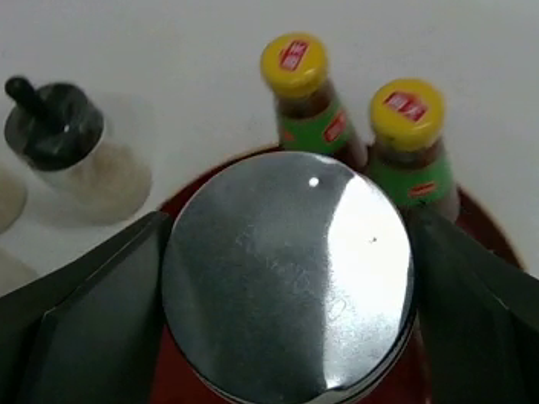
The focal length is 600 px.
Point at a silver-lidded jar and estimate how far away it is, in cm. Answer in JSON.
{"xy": [287, 286], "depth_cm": 13.0}
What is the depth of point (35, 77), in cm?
58.8
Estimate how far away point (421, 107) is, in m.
0.261
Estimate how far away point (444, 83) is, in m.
0.500
